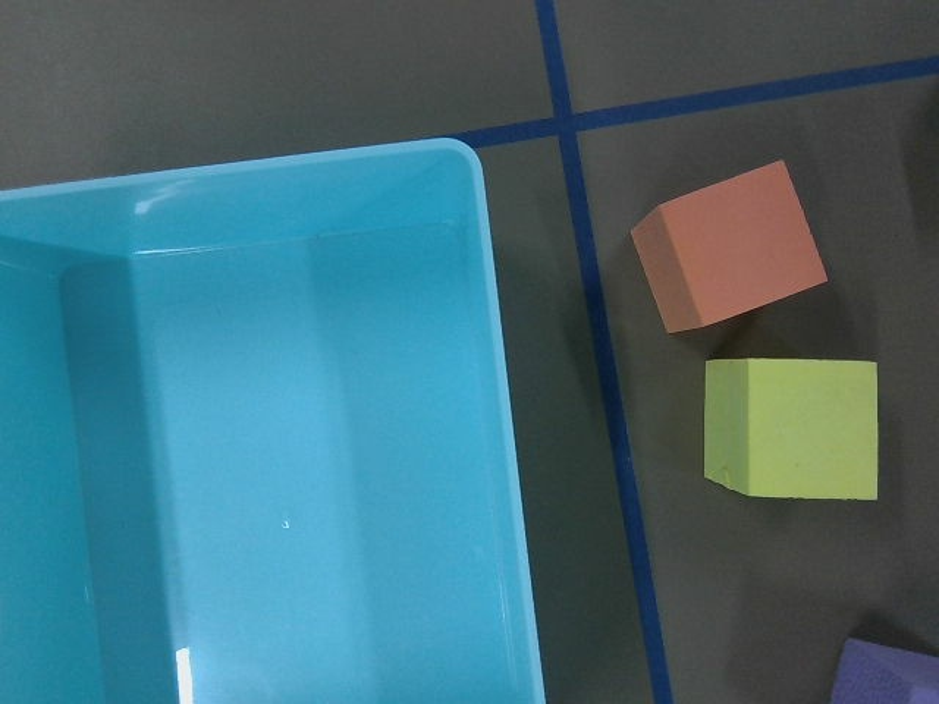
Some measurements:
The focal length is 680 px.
Q1. width of the orange cube at <725, 250> in centimetres? Digits only.
A1. 8.0

Q2. dist the purple cube at <875, 673> to the orange cube at <725, 250> in centimetres? Digits only.
A2. 22.7

Q3. what is distance of the purple cube at <875, 673> to the camera
Use centimetres. Digits only.
A3. 34.1

